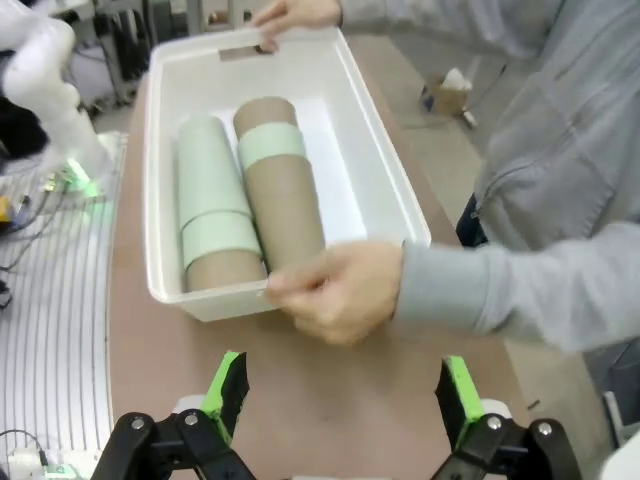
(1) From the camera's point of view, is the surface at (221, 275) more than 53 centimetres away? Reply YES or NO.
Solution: NO
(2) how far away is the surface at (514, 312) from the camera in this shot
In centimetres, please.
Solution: 28.3 centimetres
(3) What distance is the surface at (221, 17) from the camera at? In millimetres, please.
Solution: 2867 millimetres
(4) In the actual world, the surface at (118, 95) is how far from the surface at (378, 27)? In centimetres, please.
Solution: 233.3 centimetres
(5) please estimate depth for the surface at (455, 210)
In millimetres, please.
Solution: 1879 millimetres
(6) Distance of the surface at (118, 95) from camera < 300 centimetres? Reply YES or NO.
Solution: YES
